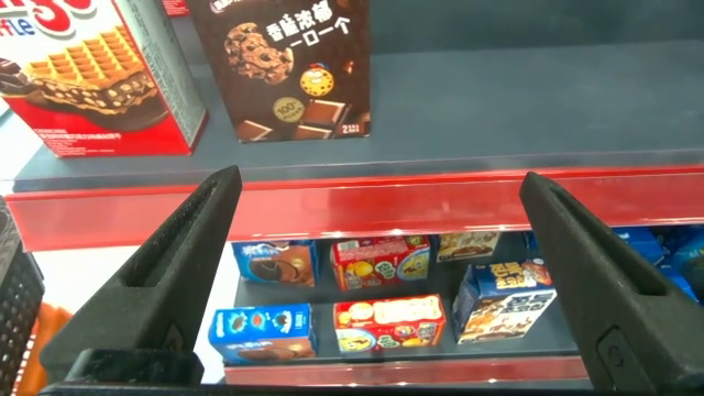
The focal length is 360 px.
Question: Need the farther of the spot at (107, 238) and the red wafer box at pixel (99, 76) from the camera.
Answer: Given the spot at (107, 238) and the red wafer box at pixel (99, 76), the farther one from the lens is the spot at (107, 238).

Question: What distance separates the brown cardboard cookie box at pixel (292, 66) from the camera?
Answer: In camera coordinates, the brown cardboard cookie box at pixel (292, 66) has a depth of 19.4 cm.

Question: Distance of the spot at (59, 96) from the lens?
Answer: Looking through the camera, the spot at (59, 96) is about 19.3 cm away.

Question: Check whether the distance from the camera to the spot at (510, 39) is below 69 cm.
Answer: Yes.

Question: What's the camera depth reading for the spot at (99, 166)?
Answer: The camera is separated from the spot at (99, 166) by 22.2 cm.

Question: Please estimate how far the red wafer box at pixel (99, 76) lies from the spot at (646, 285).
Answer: Taking depth into account, the red wafer box at pixel (99, 76) and the spot at (646, 285) are 24.3 cm apart.

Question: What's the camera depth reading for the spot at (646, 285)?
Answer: Looking through the camera, the spot at (646, 285) is about 8.1 cm away.

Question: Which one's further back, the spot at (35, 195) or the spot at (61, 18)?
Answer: Out of the spot at (35, 195) and the spot at (61, 18), the one further from the camera is the spot at (35, 195).

